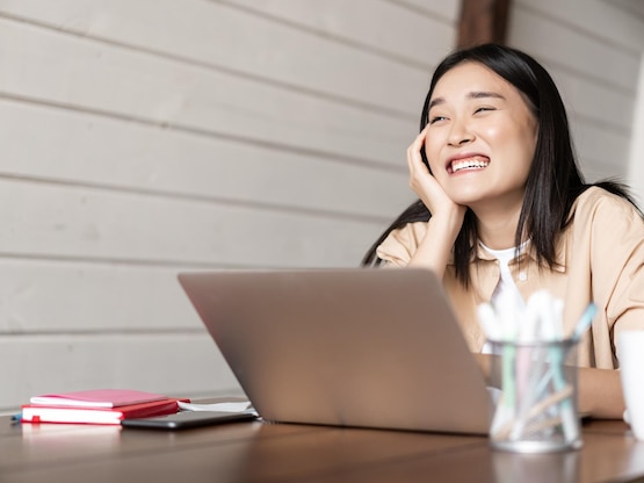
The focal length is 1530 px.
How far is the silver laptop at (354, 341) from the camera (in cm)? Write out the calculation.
Endpoints: (179, 274), (487, 430)
Actual span ≈ 30.5 cm
Span in pixels = √((487 - 179)² + (430 - 274)²) = 345 px
Distance from the camera = focal length · actual span / span in pixels = 1530 · 30.5 / 345 = 135.3 cm
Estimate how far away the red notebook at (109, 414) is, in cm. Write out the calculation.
Endpoints: (21, 417), (178, 410)
Actual span ≈ 15.3 cm
Span in pixels = √((178 - 21)² + (417 - 410)²) = 157 px
Distance from the camera = focal length · actual span / span in pixels = 1530 · 15.3 / 157 = 149.1 cm
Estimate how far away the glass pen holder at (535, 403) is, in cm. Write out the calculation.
Endpoints: (535, 342), (535, 452)
Actual span ≈ 8.8 cm
Span in pixels = 452 - 342 = 110 px
Distance from the camera = focal length · actual span / span in pixels = 1530 · 8.8 / 110 = 122.4 cm
